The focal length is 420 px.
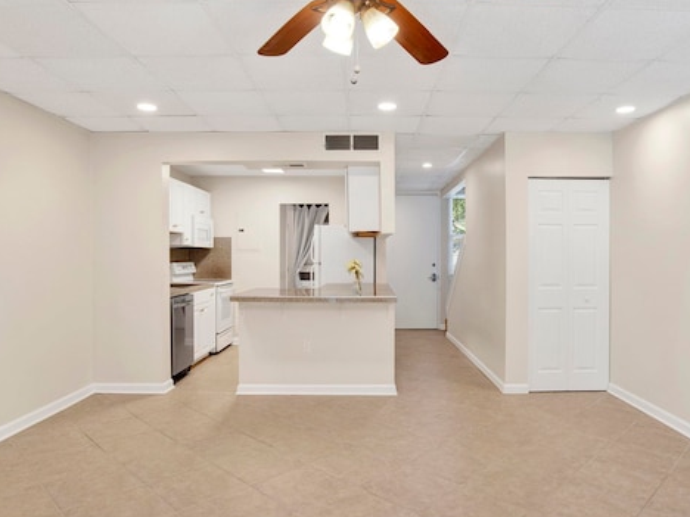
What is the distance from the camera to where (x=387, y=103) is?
331 cm

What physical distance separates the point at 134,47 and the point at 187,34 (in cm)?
40

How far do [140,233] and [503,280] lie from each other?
3.60 m

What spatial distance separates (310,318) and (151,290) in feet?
5.21

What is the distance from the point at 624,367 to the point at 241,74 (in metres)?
4.11

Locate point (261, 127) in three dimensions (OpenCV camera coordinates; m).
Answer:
(-0.77, -1.24, 4.00)

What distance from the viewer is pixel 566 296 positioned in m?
3.98

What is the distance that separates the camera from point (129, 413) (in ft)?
12.2

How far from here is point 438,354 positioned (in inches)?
221

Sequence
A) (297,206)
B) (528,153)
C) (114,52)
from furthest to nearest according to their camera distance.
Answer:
(297,206)
(528,153)
(114,52)

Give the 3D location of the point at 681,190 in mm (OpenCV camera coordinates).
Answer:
(2580, -518, 3022)

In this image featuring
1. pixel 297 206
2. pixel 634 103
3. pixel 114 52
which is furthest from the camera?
pixel 297 206

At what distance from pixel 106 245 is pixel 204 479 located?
105 inches

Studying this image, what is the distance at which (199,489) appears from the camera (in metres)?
2.49

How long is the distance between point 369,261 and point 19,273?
132 inches

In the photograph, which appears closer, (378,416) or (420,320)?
(378,416)

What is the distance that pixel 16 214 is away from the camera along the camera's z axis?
3394 millimetres

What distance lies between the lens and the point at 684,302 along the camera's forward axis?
3.01m

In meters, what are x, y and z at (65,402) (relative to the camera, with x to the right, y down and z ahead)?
(-2.46, 1.28, 3.90)

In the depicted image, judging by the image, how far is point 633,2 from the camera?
189 cm

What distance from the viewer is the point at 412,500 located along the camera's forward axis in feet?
7.54

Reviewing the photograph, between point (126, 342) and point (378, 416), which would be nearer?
point (378, 416)

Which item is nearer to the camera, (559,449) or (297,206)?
(559,449)
